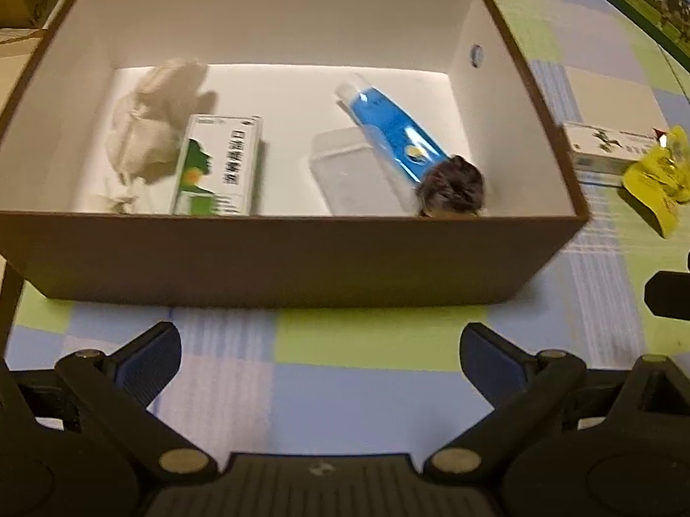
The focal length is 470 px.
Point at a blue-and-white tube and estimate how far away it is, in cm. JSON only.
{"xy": [392, 132], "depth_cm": 37.6}
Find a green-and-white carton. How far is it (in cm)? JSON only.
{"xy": [220, 163], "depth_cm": 32.7}
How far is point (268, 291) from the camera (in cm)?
27.8
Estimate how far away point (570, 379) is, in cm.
8.1
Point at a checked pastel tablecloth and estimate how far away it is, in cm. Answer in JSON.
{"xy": [370, 350], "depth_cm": 29.4}
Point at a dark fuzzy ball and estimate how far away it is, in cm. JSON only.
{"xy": [451, 194], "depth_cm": 32.4}
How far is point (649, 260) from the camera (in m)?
0.345
